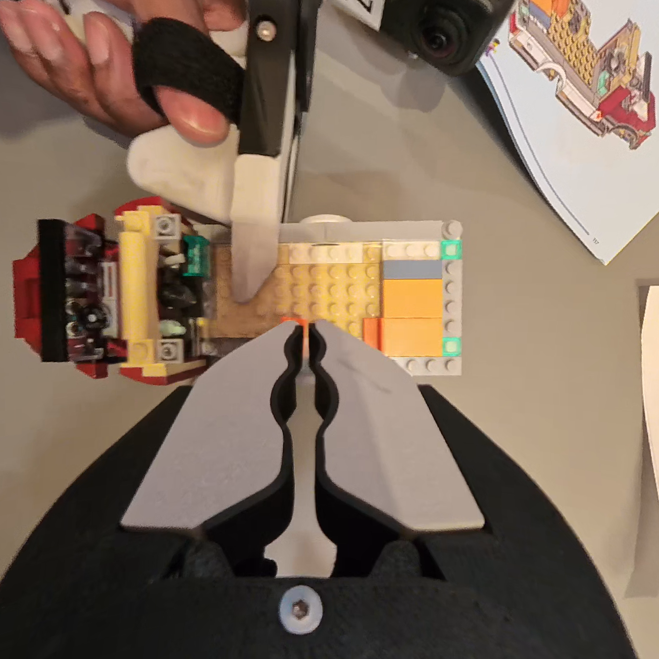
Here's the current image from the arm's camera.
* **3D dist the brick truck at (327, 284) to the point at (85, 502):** 12.1 centimetres.
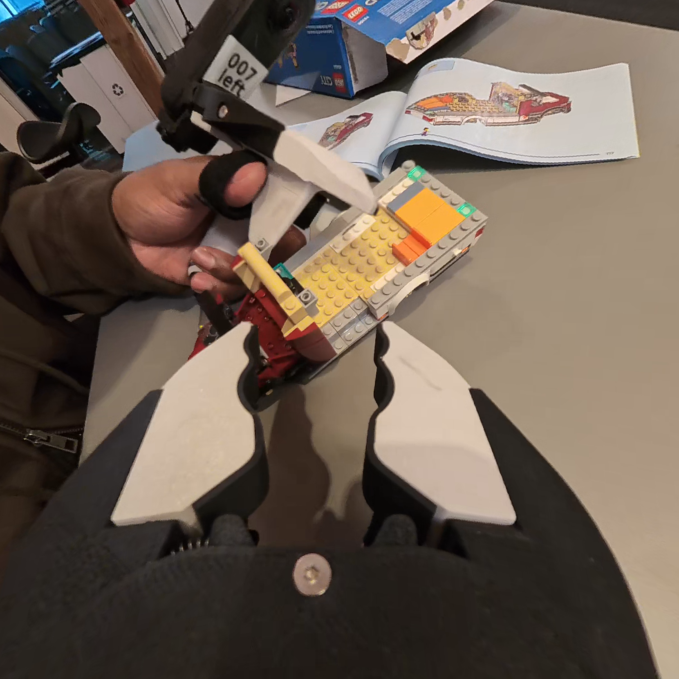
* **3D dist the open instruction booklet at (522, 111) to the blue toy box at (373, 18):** 18.5 centimetres.
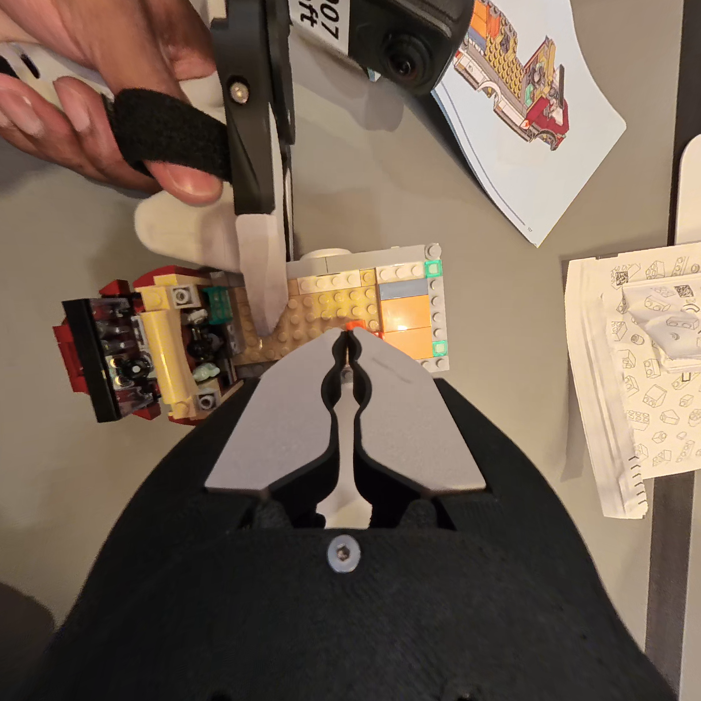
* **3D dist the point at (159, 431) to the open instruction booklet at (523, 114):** 33.8 centimetres.
